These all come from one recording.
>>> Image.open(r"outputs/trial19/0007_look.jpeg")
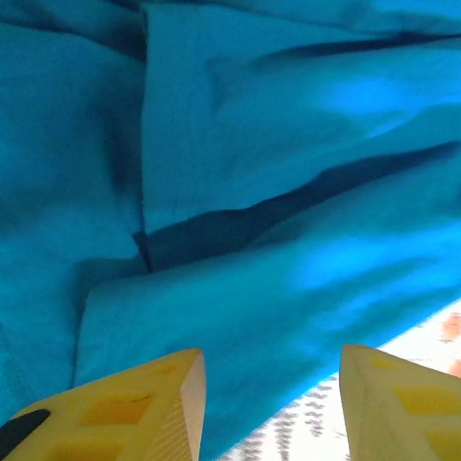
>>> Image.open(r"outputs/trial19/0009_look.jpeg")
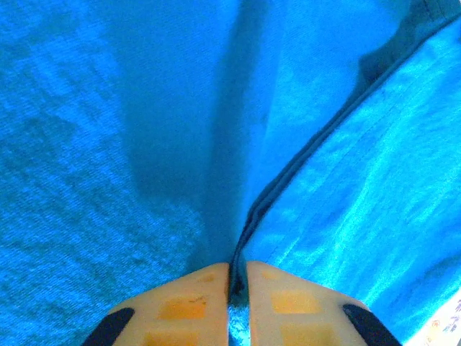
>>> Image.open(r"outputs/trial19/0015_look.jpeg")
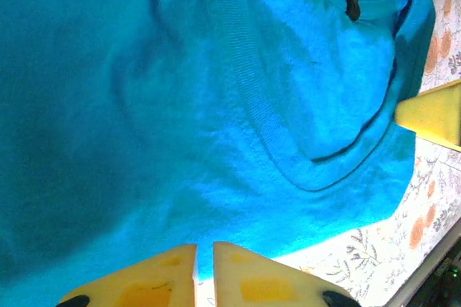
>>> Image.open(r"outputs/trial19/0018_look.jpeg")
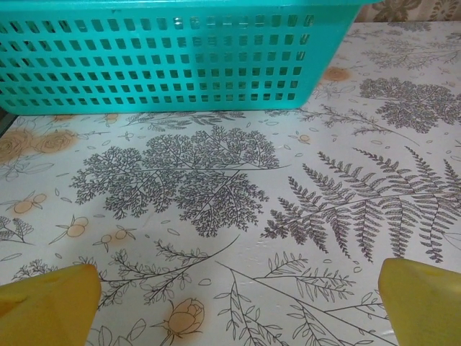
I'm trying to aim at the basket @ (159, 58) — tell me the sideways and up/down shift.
0.057 m to the left / 0.058 m up

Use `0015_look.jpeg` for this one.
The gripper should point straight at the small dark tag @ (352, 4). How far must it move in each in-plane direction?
0.077 m to the right / 0.064 m up

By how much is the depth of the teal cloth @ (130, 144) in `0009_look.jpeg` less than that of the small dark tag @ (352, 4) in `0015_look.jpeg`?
0.088 m

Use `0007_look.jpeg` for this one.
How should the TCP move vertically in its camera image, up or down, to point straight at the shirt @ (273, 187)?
up

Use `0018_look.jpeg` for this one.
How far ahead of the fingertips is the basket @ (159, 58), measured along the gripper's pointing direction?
about 0.155 m

